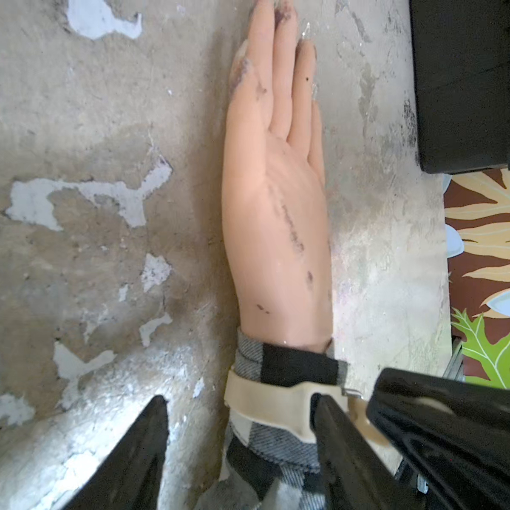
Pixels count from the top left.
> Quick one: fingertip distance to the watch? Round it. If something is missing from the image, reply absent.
roughly 0.03m
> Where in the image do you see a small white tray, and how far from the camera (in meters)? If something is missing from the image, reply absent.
absent
